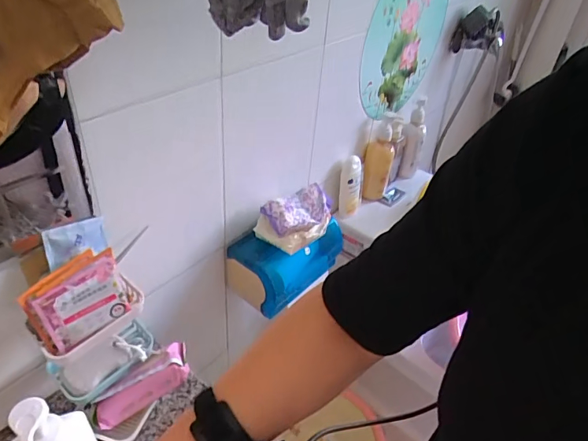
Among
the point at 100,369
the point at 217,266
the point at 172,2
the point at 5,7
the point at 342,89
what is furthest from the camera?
the point at 342,89

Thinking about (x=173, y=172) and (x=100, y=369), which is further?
(x=173, y=172)

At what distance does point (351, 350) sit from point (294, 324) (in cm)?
5.6

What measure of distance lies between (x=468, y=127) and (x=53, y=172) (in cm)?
138.4

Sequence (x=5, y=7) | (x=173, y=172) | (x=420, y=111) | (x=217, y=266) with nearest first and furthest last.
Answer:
(x=5, y=7), (x=173, y=172), (x=217, y=266), (x=420, y=111)

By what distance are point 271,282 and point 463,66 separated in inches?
39.79

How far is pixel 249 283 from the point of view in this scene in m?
0.866

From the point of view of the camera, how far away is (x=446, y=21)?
46.86 inches

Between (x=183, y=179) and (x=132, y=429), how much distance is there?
0.417m

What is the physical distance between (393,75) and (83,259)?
83.8 cm

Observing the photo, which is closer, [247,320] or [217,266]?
[217,266]

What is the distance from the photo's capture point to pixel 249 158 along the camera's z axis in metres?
1.046

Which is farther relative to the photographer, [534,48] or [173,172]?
[534,48]

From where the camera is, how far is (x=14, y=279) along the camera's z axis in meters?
0.630

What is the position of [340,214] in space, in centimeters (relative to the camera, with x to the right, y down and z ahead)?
(11.9, -1.5, 114.8)

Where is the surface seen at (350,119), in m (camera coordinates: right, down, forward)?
(0.144, -0.256, 1.133)

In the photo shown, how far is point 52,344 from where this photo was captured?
54.0 cm

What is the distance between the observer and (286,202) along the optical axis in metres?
0.862

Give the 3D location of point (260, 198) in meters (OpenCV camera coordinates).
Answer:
(-0.091, -0.060, 1.199)

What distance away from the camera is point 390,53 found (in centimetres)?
101.9

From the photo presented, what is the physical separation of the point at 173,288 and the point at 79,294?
33.9 cm

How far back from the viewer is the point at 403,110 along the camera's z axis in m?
1.191

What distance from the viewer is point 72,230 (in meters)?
0.558
